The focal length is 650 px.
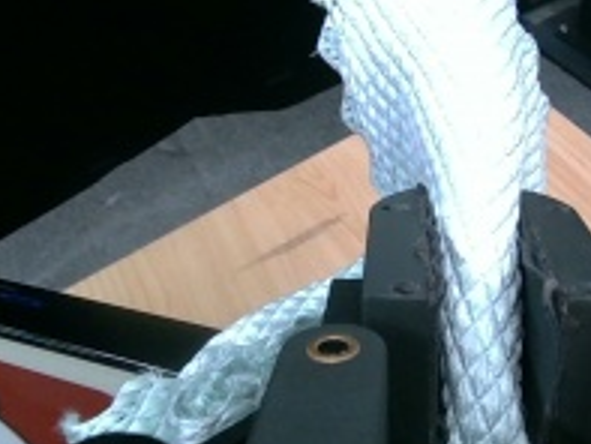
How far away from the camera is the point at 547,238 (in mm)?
84

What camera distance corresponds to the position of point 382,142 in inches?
4.75

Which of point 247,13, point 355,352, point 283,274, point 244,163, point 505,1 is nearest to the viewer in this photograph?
point 355,352

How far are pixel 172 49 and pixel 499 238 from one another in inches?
48.49

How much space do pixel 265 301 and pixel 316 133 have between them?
1000 millimetres

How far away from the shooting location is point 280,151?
1449 mm

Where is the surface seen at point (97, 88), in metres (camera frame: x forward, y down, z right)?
(1.259, -0.243, -0.351)

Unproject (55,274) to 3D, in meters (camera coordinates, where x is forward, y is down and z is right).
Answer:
(1.426, 0.106, -0.476)

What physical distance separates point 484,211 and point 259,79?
129.7cm

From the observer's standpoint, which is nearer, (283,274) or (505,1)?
(505,1)

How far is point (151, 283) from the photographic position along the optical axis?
0.518m

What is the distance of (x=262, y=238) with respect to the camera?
1.700ft

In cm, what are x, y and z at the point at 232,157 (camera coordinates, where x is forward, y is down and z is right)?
(148.4, -14.3, -13.2)

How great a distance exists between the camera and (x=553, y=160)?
19.17 inches

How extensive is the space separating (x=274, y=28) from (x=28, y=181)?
55.0cm

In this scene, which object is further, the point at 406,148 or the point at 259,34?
the point at 259,34

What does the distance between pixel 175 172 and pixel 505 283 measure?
1.455 meters

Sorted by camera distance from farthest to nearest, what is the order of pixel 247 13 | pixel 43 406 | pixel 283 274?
pixel 247 13 > pixel 283 274 > pixel 43 406

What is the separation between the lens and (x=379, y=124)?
0.118 m

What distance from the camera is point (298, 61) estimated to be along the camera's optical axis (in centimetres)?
134.6

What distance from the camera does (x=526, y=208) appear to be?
0.093 metres

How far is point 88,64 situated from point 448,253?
1224 mm

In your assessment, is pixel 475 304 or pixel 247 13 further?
pixel 247 13
